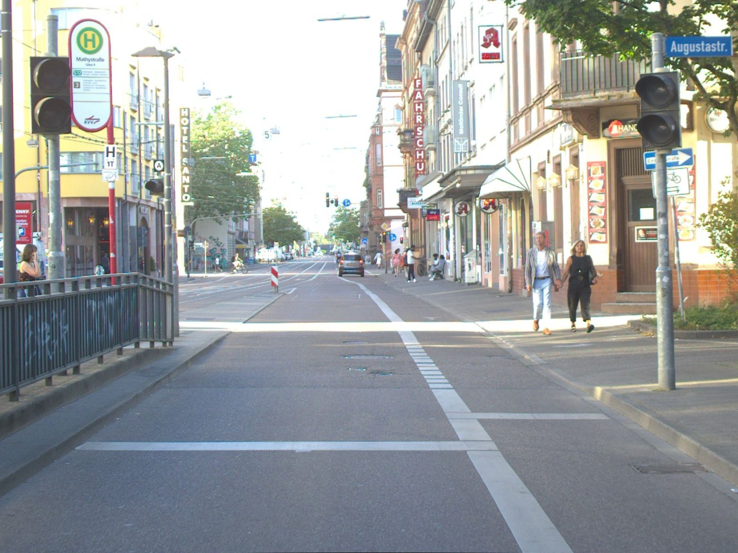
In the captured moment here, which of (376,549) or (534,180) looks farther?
(534,180)

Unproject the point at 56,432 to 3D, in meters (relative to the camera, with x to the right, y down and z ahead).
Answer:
(-2.38, 1.18, 12.02)

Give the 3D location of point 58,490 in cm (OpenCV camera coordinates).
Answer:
(-191, 131, 975)

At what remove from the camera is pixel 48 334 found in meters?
13.7

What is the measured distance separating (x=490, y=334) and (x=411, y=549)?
61.6 ft

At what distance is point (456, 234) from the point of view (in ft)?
258

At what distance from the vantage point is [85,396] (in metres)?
14.5

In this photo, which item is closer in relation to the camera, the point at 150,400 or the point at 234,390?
the point at 150,400

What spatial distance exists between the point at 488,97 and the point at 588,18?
106 ft

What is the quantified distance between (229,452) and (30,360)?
234 centimetres

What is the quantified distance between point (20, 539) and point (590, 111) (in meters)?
24.4

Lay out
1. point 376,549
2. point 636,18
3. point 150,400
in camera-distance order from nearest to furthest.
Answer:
1. point 376,549
2. point 150,400
3. point 636,18

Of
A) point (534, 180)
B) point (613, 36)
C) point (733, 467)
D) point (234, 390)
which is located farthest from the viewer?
point (534, 180)

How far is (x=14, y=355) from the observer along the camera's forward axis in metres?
12.4

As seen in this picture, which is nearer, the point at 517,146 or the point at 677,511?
the point at 677,511

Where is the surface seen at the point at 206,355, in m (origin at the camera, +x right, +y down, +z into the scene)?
(-2.17, 1.04, 21.12)

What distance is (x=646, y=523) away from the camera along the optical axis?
28.4 feet

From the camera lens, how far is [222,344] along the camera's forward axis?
2373 centimetres

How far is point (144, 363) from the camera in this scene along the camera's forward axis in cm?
1825

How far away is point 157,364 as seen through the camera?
62.2 feet

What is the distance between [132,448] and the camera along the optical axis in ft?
38.9

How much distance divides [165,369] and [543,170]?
24.6 meters

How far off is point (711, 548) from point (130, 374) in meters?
10.3
